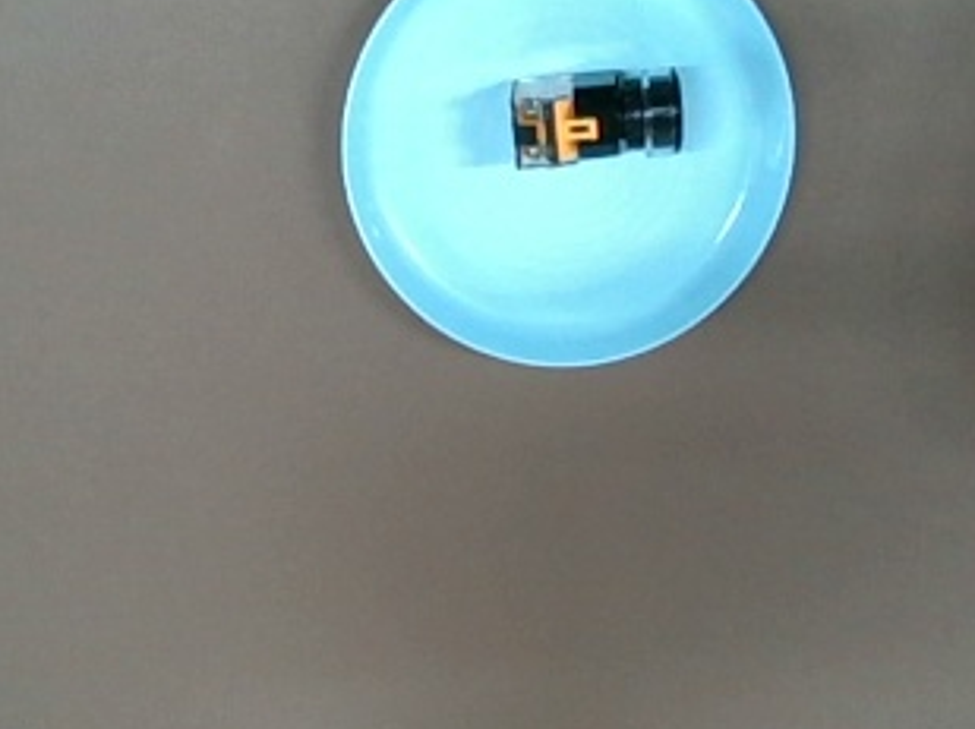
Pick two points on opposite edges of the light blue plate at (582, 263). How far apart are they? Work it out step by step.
Physical span ≈ 18.6 cm
Edge pixels: (345, 138), (793, 138)
Span in pixels = 793 - 345 = 448 px
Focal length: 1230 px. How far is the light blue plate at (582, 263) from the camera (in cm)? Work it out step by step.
Depth = focal length * physical span / span in pixels = 1230 * 18.6 / 448 = 51.1 cm
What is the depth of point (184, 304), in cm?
53.6
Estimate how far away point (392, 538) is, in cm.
57.5
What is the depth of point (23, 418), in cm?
54.9
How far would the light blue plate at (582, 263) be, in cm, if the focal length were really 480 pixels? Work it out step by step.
Depth = focal length * physical span / span in pixels = 480 * 18.6 / 448 = 19.9 cm
